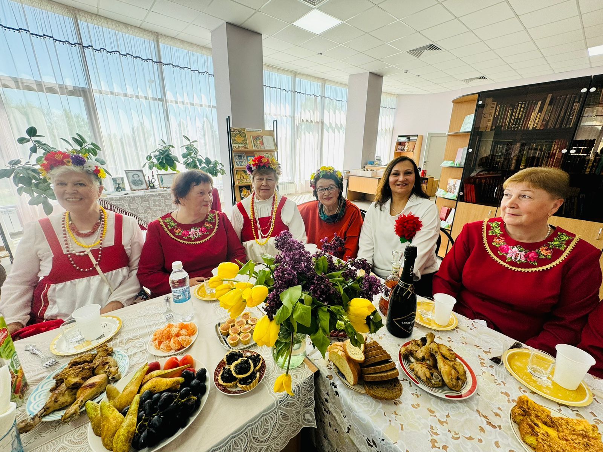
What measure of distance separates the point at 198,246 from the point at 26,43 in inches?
158

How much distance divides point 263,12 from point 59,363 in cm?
409

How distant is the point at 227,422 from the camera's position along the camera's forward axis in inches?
24.5

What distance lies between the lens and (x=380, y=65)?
5.08 m

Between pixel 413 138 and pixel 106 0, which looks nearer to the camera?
pixel 106 0

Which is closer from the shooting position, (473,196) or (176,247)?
(176,247)

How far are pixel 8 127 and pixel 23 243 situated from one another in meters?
3.28

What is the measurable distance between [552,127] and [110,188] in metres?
6.09

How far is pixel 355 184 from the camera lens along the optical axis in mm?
6590

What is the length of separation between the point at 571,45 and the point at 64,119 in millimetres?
7876

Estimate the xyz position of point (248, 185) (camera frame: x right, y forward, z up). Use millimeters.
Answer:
(-800, 3609, 607)

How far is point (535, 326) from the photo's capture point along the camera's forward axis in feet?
3.85

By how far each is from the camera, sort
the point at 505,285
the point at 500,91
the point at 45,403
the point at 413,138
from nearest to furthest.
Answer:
1. the point at 45,403
2. the point at 505,285
3. the point at 500,91
4. the point at 413,138

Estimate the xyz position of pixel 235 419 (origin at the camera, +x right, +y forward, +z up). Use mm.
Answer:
(-174, 630, -511)

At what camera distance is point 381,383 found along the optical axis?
2.27 feet

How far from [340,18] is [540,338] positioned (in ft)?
13.4

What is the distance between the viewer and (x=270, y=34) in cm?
382

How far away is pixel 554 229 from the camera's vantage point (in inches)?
47.5

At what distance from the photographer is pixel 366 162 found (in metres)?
6.37

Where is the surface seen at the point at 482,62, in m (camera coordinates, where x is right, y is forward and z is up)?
(3.59, 4.72, 3.23)

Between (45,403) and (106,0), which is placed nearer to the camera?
(45,403)

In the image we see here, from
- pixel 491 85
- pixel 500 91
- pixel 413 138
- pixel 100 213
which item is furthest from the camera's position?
pixel 413 138

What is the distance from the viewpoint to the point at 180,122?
445cm
